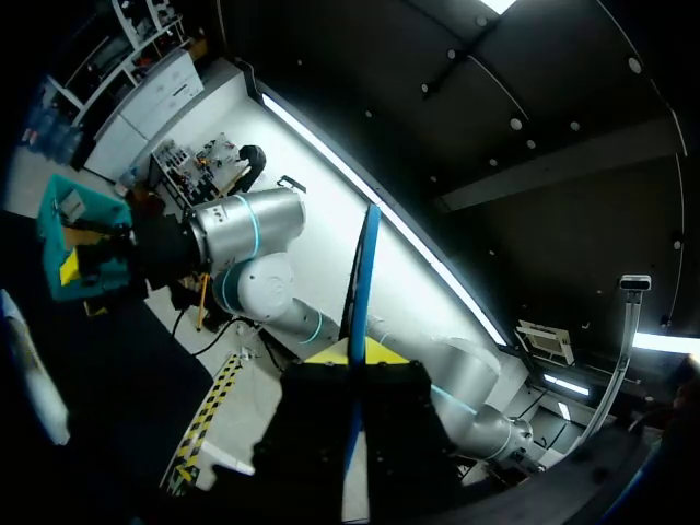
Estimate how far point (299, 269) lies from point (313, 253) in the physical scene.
~0.29m
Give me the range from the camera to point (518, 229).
~2.45m
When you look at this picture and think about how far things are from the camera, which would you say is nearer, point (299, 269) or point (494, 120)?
point (494, 120)
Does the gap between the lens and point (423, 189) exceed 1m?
yes
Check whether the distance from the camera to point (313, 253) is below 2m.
no
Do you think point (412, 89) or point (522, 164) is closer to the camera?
point (522, 164)
